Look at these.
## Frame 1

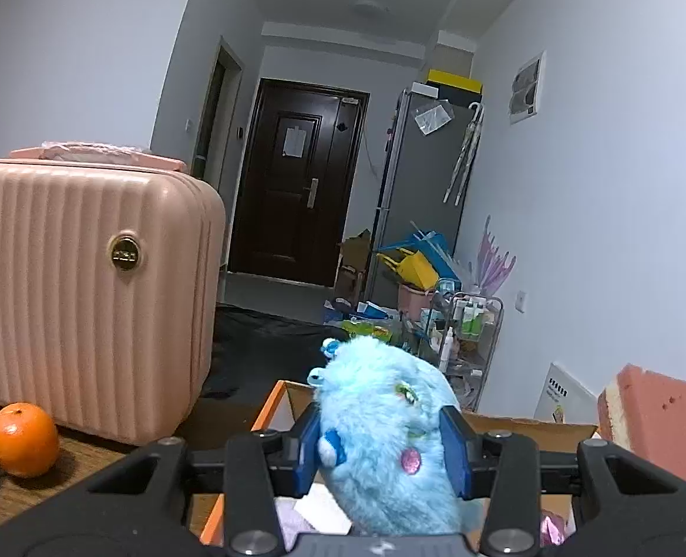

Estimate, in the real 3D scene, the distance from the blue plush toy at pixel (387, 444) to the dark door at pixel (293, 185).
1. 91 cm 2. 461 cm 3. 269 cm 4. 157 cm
2
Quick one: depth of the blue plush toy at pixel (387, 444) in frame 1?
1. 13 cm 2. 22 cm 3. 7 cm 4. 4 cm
1
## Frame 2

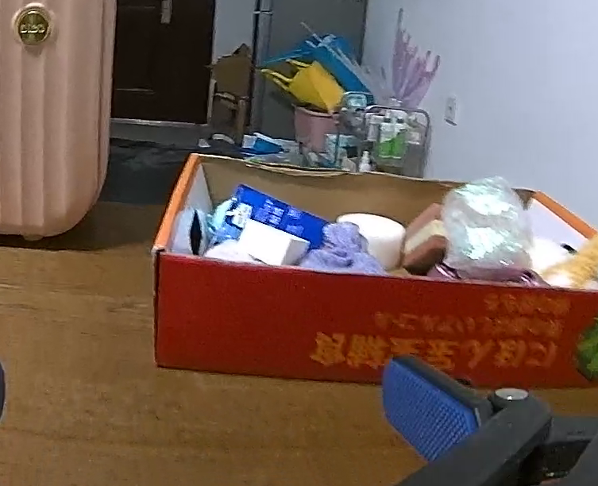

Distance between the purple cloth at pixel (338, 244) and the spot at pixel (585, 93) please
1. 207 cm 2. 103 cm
2
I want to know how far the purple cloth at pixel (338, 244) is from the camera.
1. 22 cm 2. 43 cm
2
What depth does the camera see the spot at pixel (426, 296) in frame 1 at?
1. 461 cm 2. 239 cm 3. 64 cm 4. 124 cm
2
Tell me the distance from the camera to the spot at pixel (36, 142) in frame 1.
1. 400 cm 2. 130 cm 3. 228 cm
3
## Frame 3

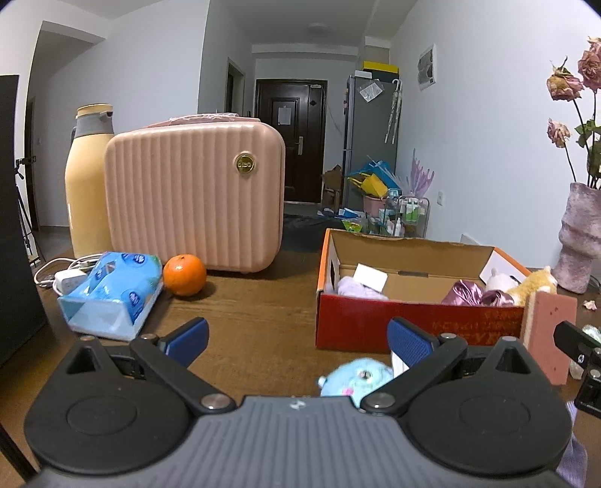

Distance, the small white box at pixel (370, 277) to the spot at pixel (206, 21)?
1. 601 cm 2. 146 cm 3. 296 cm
3
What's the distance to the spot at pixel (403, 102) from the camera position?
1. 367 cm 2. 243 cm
2
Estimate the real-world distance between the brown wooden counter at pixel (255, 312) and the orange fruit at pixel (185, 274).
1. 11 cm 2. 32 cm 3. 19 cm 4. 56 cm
1
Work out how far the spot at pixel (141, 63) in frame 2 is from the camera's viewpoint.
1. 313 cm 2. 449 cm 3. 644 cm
2
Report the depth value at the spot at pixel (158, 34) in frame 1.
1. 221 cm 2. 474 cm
1
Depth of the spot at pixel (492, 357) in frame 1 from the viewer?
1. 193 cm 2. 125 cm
1
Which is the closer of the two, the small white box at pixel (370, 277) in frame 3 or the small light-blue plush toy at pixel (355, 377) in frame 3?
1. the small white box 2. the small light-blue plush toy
2
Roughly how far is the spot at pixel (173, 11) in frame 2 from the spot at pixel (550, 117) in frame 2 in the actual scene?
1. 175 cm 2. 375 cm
2
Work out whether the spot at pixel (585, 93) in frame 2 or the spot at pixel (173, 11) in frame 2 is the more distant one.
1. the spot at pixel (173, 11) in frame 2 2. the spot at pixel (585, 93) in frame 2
1
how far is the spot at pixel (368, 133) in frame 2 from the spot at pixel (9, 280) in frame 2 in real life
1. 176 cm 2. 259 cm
1
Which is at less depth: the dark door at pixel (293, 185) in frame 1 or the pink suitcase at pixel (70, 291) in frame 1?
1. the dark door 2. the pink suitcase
2
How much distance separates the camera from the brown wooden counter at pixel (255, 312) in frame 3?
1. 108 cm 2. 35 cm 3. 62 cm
2
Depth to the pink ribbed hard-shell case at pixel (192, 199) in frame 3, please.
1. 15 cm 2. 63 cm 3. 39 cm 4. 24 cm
3
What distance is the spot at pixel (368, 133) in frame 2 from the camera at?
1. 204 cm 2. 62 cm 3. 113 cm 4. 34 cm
1
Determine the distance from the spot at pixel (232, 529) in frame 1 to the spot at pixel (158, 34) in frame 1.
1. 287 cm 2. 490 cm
1
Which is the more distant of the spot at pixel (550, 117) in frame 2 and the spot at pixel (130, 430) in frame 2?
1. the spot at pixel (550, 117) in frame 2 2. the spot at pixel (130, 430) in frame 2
1
